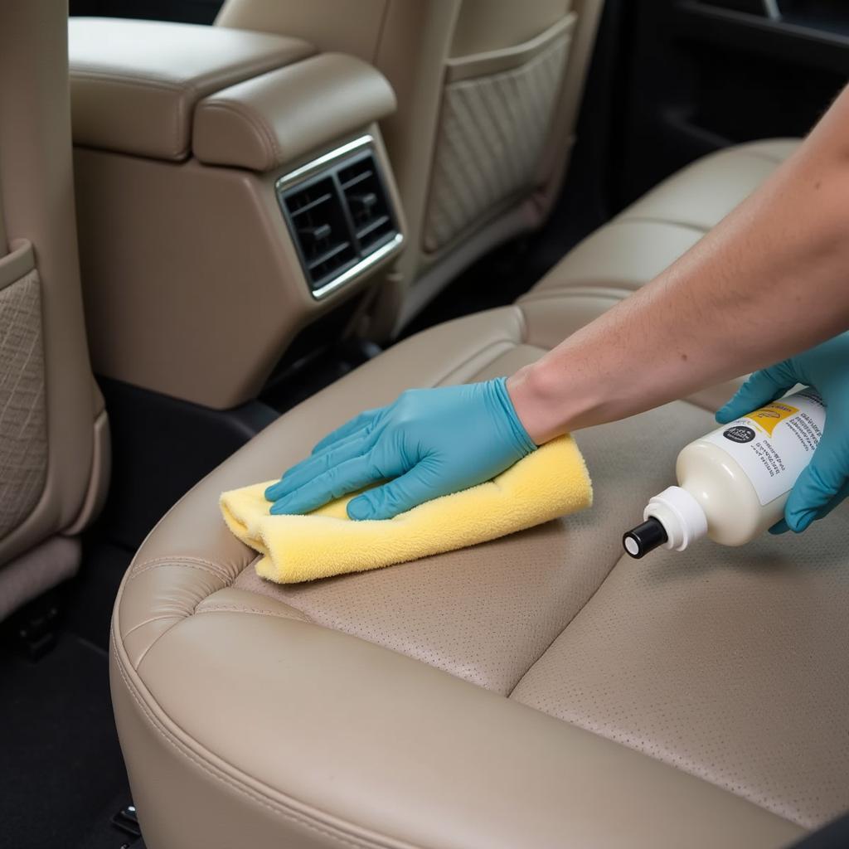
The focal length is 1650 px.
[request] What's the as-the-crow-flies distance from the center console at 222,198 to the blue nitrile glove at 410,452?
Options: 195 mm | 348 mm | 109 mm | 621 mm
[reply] 348 mm
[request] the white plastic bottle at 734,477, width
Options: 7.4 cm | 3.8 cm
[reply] 7.4 cm
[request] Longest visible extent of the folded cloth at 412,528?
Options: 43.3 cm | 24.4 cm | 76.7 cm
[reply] 24.4 cm
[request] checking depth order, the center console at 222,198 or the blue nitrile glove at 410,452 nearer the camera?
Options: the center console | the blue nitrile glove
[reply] the blue nitrile glove
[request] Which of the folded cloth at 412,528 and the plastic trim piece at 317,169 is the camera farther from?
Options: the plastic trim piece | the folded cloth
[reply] the plastic trim piece
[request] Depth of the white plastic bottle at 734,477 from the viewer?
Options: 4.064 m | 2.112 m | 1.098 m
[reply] 1.098 m
